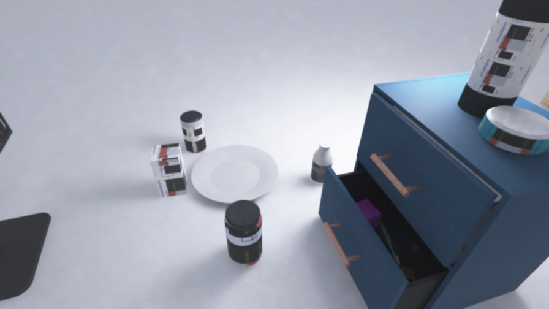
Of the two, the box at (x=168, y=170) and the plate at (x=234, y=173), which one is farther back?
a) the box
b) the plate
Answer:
b
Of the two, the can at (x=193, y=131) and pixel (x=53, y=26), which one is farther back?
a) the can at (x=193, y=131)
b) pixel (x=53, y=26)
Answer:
b
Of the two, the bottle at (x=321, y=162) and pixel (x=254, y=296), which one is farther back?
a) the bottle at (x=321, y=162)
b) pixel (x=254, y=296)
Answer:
a
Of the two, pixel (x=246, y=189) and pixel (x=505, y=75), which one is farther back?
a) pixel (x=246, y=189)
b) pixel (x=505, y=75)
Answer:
a
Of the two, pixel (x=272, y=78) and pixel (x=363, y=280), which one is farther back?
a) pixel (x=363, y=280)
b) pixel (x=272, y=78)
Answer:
b
